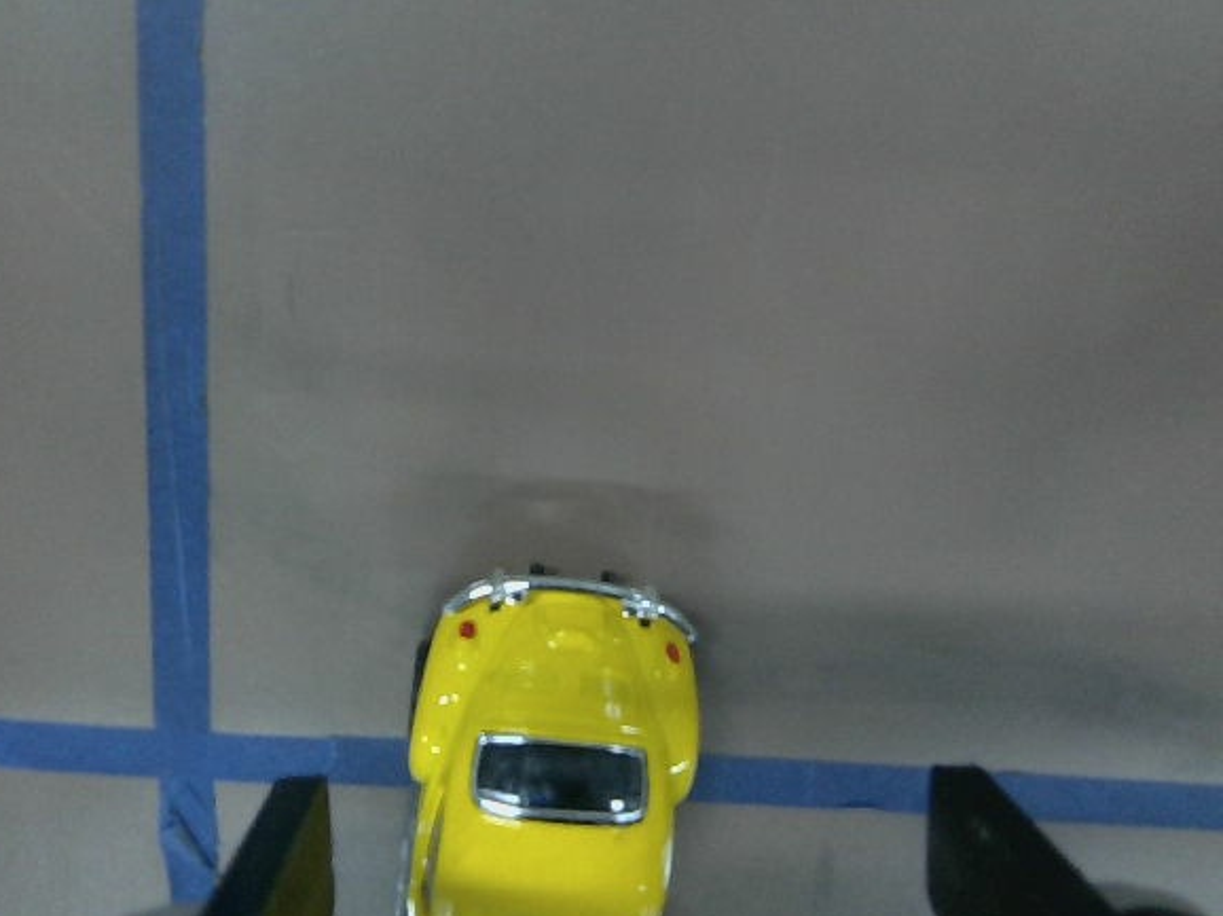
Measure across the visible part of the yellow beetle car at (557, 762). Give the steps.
True size ≈ 4.5 cm
Opposite edges: (409, 752), (692, 772)
Apparent size = √((692 - 409)² + (772 - 752)²) = 284 px
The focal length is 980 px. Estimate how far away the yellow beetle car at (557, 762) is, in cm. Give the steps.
Distance = focal length · true size / apparent size = 980 · 4.5 / 284 = 15.5 cm
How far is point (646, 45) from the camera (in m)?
0.150
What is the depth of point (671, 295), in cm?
16.0
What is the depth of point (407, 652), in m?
0.175
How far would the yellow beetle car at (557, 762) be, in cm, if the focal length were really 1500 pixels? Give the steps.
Distance = focal length · true size / apparent size = 1500 · 4.5 / 284 = 23.8 cm
